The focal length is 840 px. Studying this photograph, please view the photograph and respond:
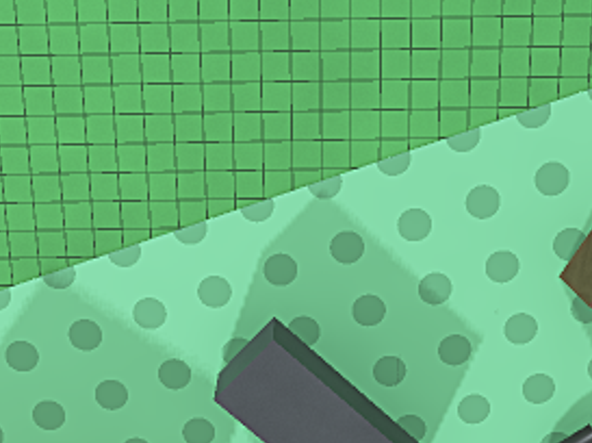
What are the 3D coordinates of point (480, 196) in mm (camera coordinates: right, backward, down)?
(69, -315, -9)

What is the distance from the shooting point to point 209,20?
11.76 inches

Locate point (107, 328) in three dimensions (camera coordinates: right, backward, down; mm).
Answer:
(-73, -326, 42)

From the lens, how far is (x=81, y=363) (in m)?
0.330

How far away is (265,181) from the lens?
31.3 centimetres

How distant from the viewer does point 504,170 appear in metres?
0.313

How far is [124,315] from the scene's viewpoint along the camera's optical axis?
325 mm

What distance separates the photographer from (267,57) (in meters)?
0.302

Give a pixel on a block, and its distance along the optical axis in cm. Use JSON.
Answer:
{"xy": [326, 428], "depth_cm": 31.2}

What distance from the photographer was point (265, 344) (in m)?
0.307

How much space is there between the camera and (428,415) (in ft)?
1.107
